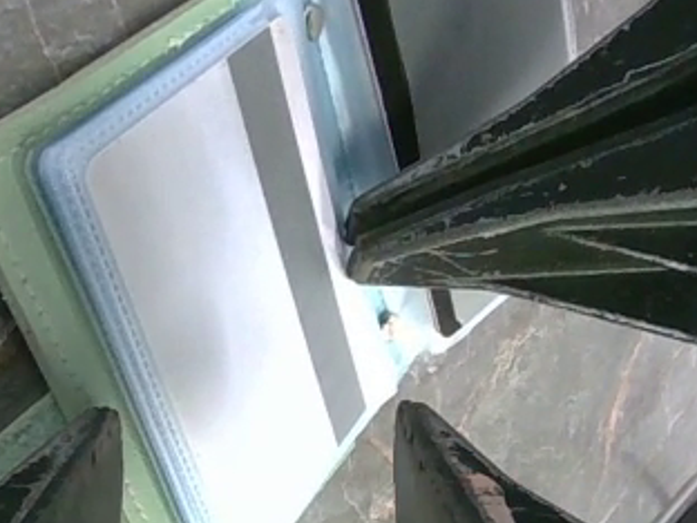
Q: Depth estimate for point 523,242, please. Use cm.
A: 17.7
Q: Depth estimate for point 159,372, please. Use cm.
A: 15.1
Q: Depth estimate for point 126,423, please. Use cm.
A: 15.1
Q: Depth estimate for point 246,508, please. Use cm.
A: 17.5
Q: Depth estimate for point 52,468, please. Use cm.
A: 11.0
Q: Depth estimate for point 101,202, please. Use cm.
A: 13.3
